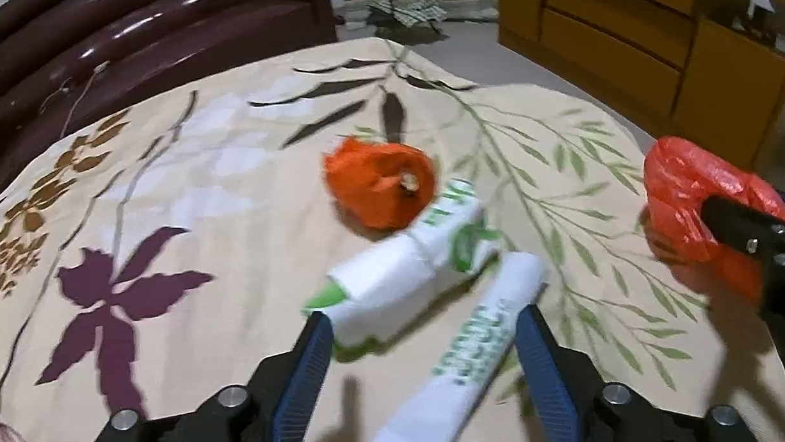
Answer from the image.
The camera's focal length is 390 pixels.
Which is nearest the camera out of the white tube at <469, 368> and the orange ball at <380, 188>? the white tube
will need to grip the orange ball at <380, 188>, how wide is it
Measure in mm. approximately 52 mm
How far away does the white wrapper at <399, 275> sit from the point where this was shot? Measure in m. approximately 0.141 m
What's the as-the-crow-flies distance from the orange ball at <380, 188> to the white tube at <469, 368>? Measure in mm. approximately 83 mm
